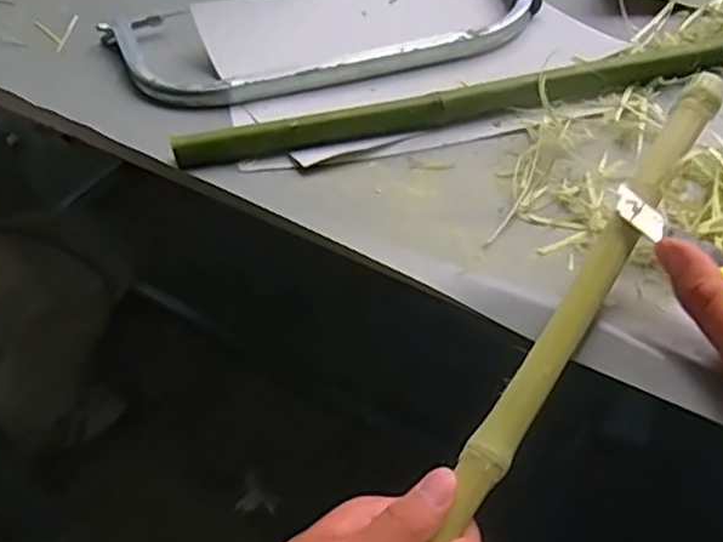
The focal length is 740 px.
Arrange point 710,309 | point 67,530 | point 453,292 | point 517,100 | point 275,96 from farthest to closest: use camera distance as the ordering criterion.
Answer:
point 67,530
point 275,96
point 517,100
point 453,292
point 710,309

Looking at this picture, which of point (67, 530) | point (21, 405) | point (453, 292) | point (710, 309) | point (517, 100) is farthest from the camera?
point (67, 530)

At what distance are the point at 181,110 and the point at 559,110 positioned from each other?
0.933ft

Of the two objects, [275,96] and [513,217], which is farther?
[275,96]

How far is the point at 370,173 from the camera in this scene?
0.49 meters

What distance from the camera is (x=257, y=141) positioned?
0.49 m

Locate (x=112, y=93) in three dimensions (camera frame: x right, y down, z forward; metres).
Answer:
(-0.197, -0.140, 0.585)

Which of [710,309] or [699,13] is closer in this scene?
[710,309]

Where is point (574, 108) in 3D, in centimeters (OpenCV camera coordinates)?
(14.7, -11.2, 51.1)

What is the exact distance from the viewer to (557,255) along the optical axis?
41.9cm

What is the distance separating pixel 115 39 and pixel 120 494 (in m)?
0.84

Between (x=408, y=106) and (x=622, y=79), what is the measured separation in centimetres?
15.5

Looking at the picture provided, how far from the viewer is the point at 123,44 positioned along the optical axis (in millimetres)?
624

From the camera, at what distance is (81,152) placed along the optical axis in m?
2.00

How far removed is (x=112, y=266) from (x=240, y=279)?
28.4 centimetres

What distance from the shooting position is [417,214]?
455 millimetres

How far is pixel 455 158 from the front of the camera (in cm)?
49.5

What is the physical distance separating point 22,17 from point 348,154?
1.330 feet

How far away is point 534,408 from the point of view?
35.0cm

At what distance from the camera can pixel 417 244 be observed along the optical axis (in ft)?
1.42

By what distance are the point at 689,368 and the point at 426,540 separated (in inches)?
6.13

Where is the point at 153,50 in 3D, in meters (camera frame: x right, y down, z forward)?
(-0.173, -0.184, 0.617)
